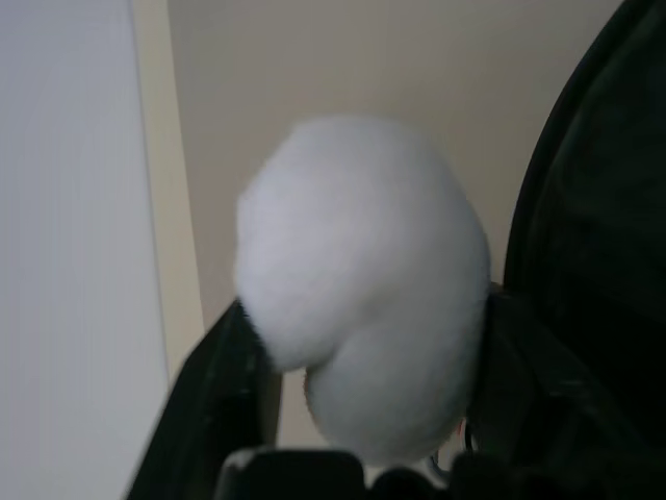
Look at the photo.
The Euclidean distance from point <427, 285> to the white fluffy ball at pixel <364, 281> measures 11mm.
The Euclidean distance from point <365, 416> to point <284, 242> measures 34mm.
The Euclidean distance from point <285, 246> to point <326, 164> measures 16mm.
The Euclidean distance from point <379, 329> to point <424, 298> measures 9mm.
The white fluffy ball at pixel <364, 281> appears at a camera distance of 65mm.
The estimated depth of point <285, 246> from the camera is 67mm.
